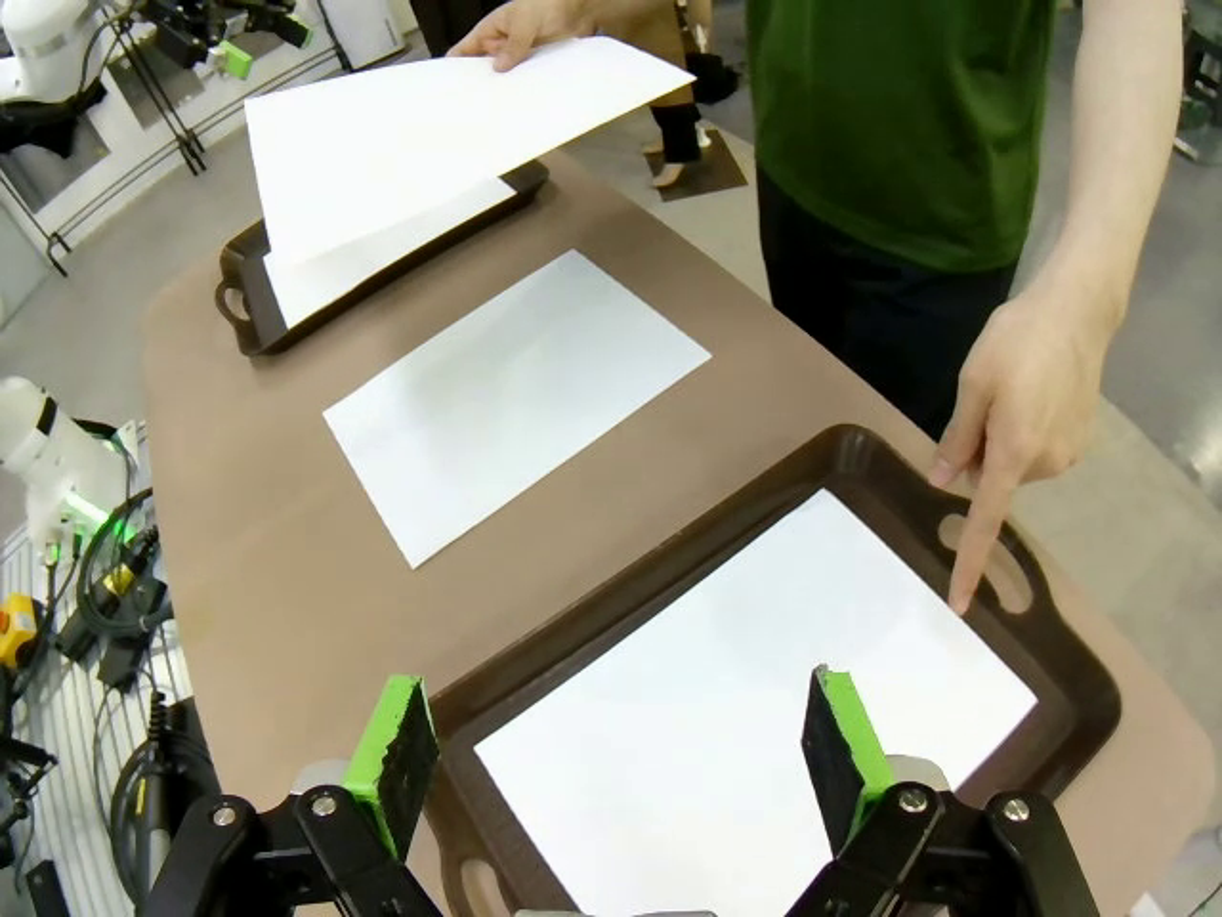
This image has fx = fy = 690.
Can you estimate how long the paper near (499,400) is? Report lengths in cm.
29.4
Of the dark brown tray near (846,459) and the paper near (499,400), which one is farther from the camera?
paper
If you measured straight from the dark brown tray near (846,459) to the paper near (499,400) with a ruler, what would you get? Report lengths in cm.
28.9
